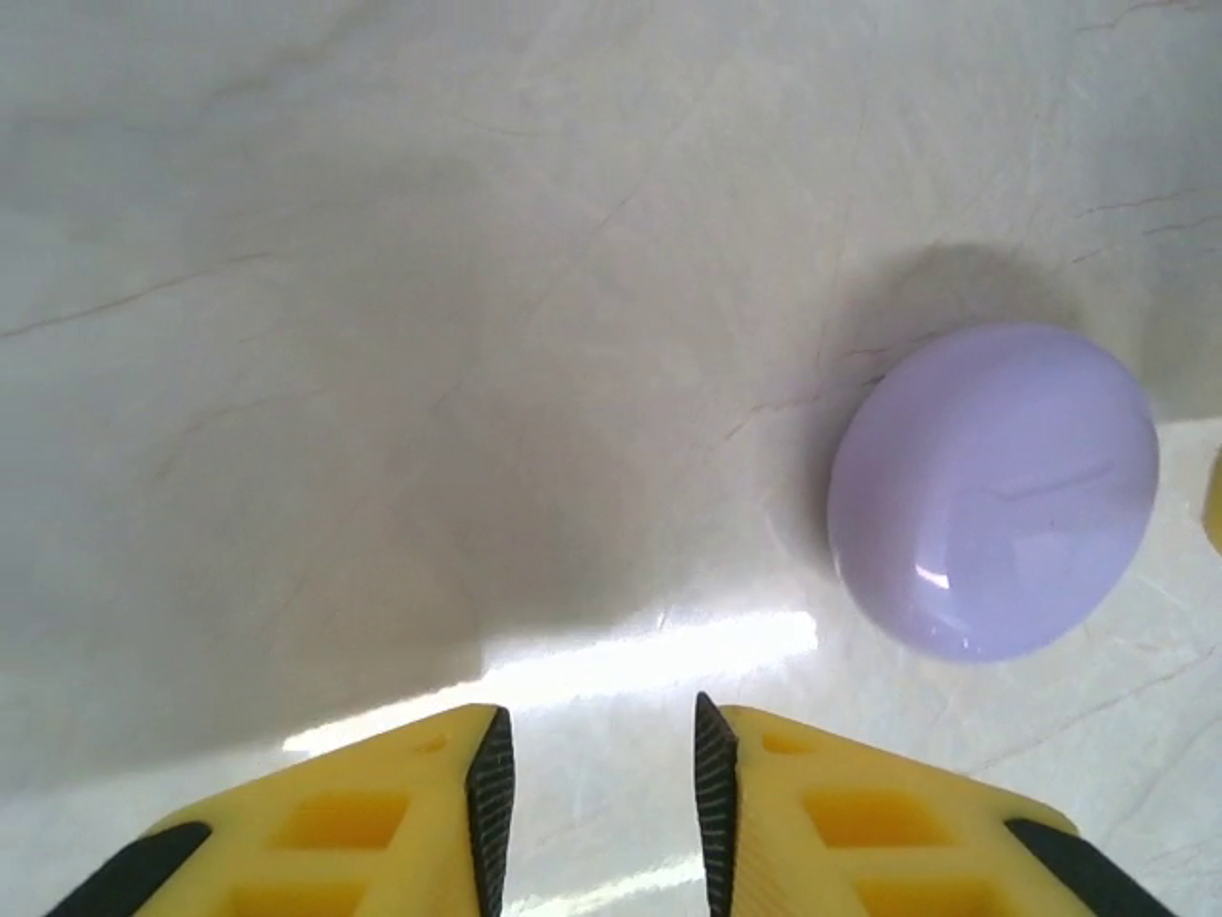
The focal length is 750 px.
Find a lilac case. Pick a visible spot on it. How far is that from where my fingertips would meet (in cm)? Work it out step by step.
Where the fingertips would meet: at (606, 744), depth ~ 9.3 cm
Lilac case: at (993, 488), depth ~ 9.6 cm
Forward = object depth - fingertip depth = 9.6 - 9.3 = 0.3 cm
Right of the fingertips ~ 5.0 cm
Down from the fingertips ~ -3.2 cm
Straight-line distance = sqrt(forward**2 + right**2 + down**2) = sqrt(0.3**2 + 5.0**2 + (-3.2)**2) = 5.9 cm
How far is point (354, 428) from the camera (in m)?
0.090
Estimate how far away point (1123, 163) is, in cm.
11.3
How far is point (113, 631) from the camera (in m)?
0.088
